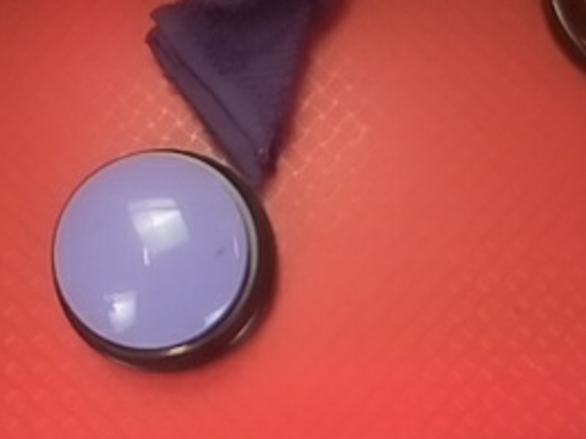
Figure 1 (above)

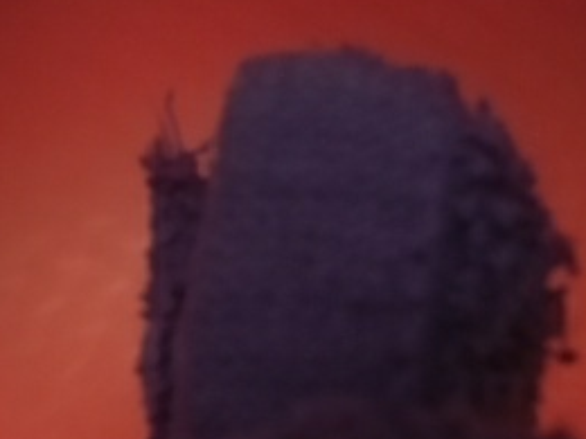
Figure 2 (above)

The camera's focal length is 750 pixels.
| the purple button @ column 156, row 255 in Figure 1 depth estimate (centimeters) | 27.2 |
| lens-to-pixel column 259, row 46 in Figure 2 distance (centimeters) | 12.7 |
